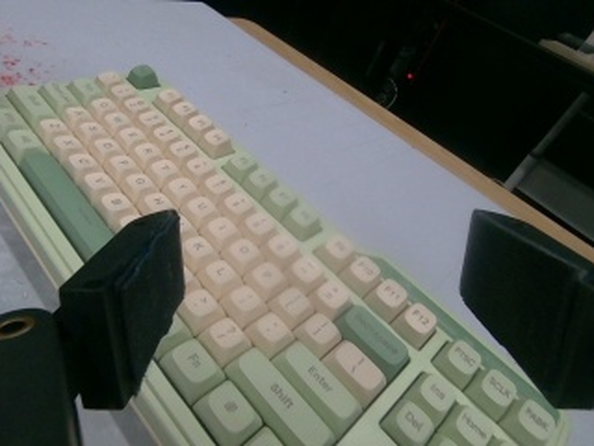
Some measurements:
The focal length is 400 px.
The additional distance from the camera to the spot at 528,43, beyond the spot at 537,396, is 89.6 cm.
Looking at the spot at 537,32 and the spot at 186,259, the one further back is the spot at 537,32.
The spot at 117,229 has a depth from the camera of 20.1 cm.
The distance separating the spot at 563,131 and the spot at 117,229 is roughly 162.4 cm.
